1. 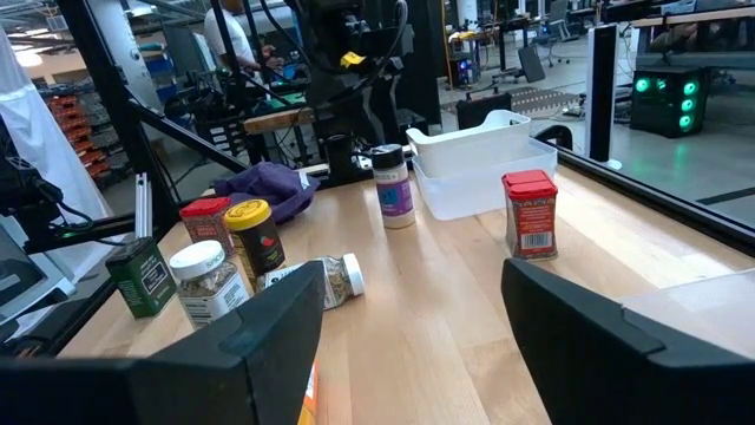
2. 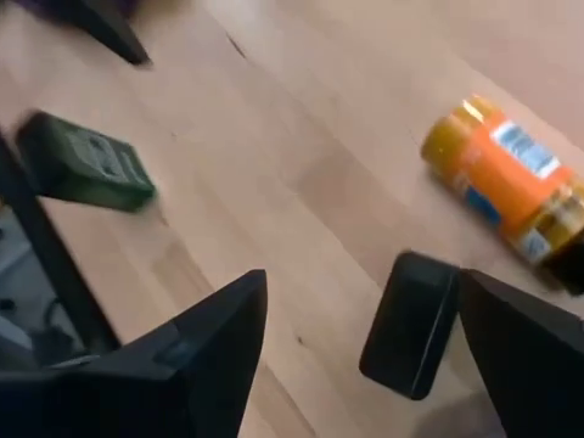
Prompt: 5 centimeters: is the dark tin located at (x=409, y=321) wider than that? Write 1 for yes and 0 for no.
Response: 0

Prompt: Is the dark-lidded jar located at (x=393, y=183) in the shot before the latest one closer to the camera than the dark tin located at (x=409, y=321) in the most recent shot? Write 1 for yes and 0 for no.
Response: 0

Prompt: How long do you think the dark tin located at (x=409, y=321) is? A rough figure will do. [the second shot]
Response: 6 centimeters

